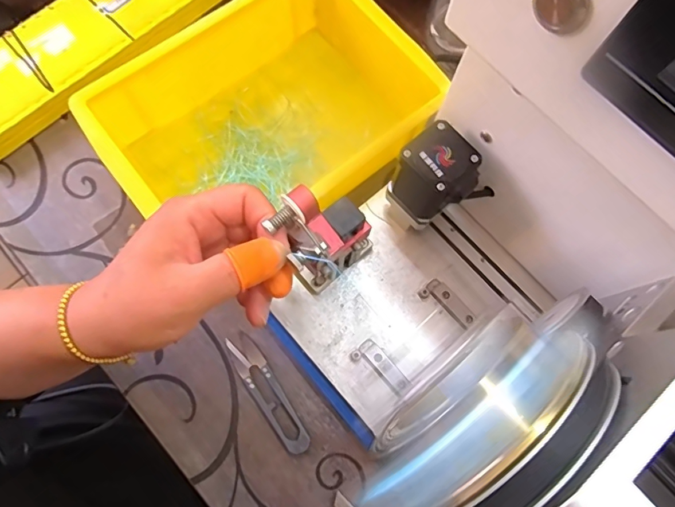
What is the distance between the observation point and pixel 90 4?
1.393ft

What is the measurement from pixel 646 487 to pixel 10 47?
618mm

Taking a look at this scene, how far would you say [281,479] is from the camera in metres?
0.339

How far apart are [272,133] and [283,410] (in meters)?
0.237

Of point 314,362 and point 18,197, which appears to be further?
point 18,197

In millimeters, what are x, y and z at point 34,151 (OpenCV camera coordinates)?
(-275, -93, 411)

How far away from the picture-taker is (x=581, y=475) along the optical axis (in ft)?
0.501

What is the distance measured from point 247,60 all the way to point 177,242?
0.821 ft

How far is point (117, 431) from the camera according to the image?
38.4cm

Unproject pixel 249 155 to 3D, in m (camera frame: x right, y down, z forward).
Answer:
(-0.076, -0.085, 0.394)

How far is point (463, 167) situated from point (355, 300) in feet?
0.427

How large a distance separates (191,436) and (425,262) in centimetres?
22.4

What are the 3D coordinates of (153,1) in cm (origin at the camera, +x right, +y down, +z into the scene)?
(-17.1, -23.5, 42.4)

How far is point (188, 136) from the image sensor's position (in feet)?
1.346

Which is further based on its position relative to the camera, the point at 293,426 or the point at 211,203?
the point at 293,426

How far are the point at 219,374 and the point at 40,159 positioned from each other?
255mm

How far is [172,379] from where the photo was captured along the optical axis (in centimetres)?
35.7

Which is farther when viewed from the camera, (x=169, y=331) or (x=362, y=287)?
(x=362, y=287)

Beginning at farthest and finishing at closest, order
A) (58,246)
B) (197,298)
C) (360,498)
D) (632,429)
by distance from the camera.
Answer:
1. (58,246)
2. (360,498)
3. (197,298)
4. (632,429)

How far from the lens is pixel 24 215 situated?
39.2cm

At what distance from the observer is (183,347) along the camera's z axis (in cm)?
36.4

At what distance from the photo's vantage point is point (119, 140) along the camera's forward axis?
0.392m

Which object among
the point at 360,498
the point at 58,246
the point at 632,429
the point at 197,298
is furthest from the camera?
the point at 58,246
